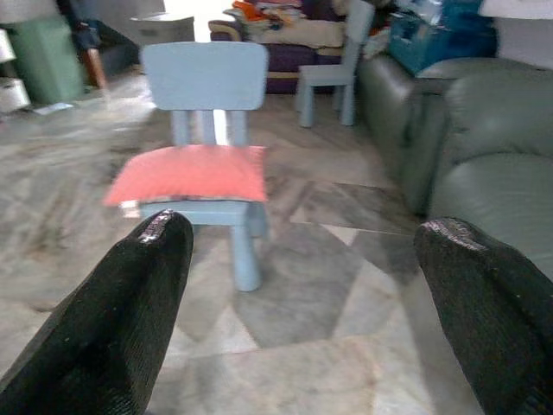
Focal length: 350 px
Depth estimate for the point at 137,308, please. Use centimeters. Format: JSON -> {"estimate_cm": 6.4}
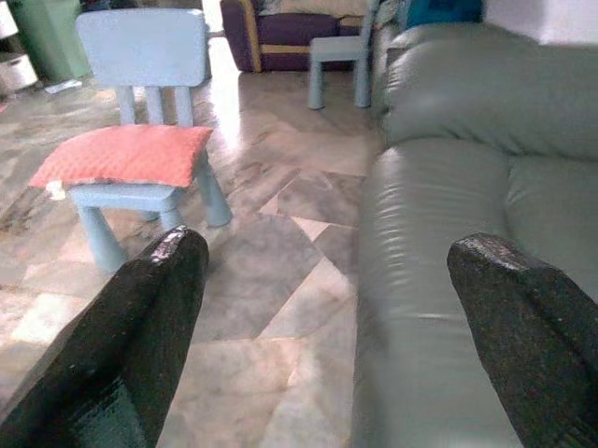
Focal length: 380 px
Depth estimate for the point at 123,80, please. Use centimeters. Format: JSON -> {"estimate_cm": 101.6}
